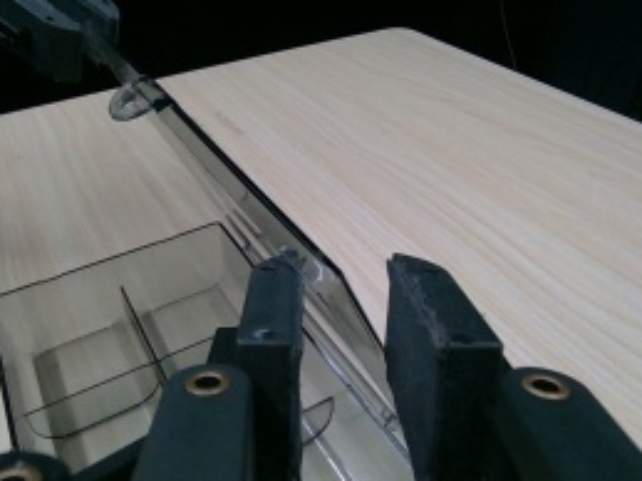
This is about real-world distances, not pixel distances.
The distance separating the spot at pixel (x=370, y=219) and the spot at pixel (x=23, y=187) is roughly 10.5 inches.
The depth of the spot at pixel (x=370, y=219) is 14.9 inches.
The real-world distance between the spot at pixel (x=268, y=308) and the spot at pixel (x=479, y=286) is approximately 10.5 inches.
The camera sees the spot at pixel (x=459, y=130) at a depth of 19.1 inches.
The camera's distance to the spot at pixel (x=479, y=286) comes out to 12.8 inches.
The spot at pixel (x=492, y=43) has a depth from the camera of 54.7 inches.
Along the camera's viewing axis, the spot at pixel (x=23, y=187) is 15.9 inches out.
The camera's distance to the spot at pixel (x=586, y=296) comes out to 12.6 inches.
